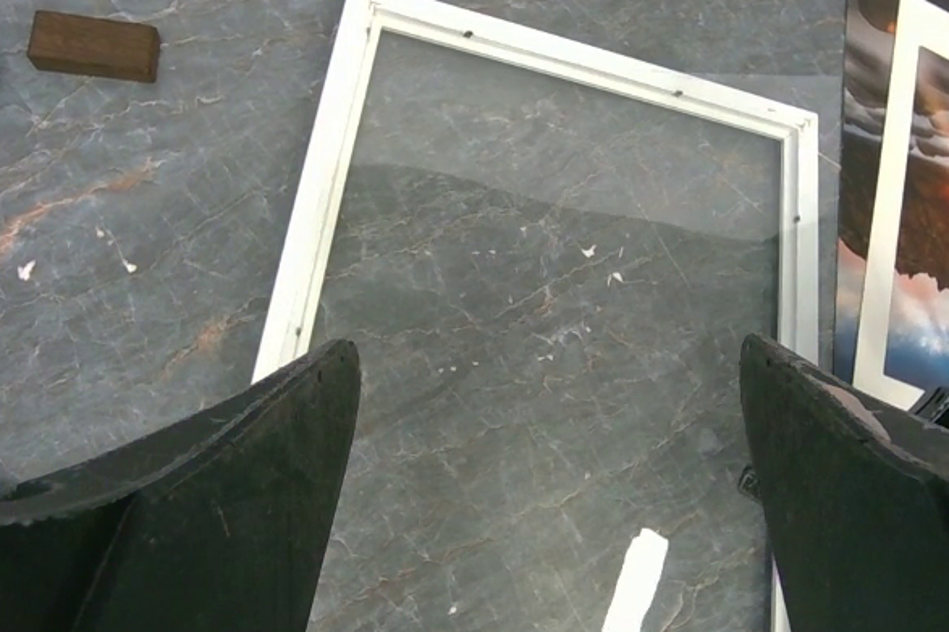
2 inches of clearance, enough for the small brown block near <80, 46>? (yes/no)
yes

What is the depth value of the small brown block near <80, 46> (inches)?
15.1

